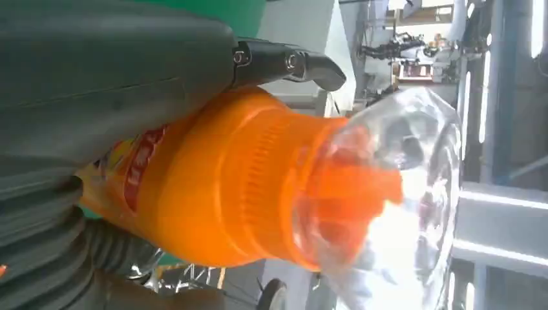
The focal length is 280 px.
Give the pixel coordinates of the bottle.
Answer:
[246,187]

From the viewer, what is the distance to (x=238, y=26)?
606mm
